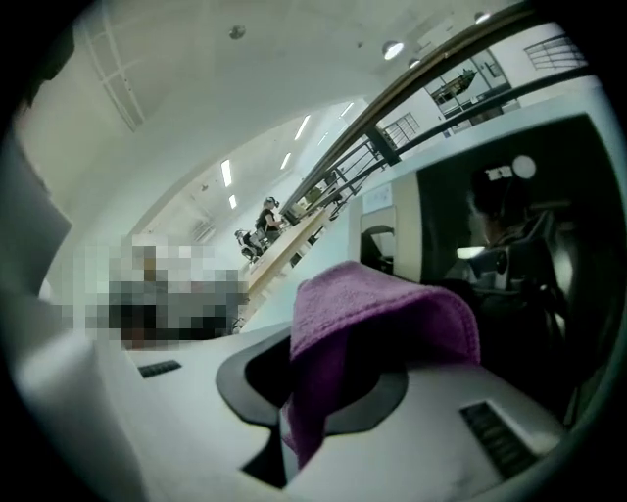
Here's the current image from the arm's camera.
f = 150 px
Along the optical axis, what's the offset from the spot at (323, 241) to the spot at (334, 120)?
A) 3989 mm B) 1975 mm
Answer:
A) 3989 mm
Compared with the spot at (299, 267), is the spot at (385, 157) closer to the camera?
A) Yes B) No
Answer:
B) No
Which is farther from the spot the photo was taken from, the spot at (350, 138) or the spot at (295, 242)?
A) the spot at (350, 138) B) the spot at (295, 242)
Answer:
B) the spot at (295, 242)
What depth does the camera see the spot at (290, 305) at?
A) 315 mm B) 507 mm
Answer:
A) 315 mm
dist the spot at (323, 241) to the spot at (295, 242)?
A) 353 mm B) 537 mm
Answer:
B) 537 mm
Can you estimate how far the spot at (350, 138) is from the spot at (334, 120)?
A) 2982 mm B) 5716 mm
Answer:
B) 5716 mm
